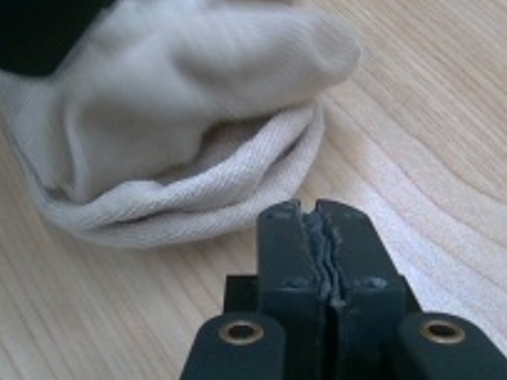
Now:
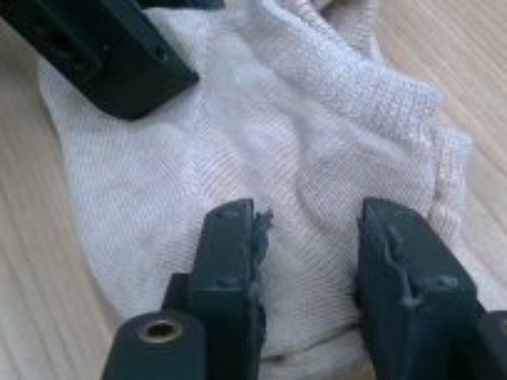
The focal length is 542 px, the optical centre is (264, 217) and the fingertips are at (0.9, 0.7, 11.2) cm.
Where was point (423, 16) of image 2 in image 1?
[338, 4]
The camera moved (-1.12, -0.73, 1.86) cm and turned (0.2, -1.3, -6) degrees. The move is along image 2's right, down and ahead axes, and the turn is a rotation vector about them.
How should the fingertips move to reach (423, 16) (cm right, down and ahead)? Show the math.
In image 1: (338, 4)
Lens distortion: small
Without the rotation = (338, 4) rotated by (-0.2, 1.3, 6) degrees = (372, 15)
Disparity in x = 372 - 423 = -51 px
Pixels from centre = 372 - 264 = 108 px
Depth = (focal length × move right - pixels from centre × move ahead) / disparity = (542 × (-1.12) - 108 × 1.86) / (-51) = (-607.04 - 200.88) / (-51) = -807.92 / (-51) = 15.8 cm
Right of the camera = (x - centre x) × depth / focal length = (423 - 264) × 15.8 / 542 = 4.6 cm
Down from the camera = (y - centre y) × depth / focal length = (16 - 217) × 15.8 / 542 = -5.9 cm
Offset = (right, down, depth) - fingertips = (4.6, -5.9, 15.8) - (0.9, 0.7, 11.2) = (3.7, -6.6, 4.6) cm
Between the fingers? no
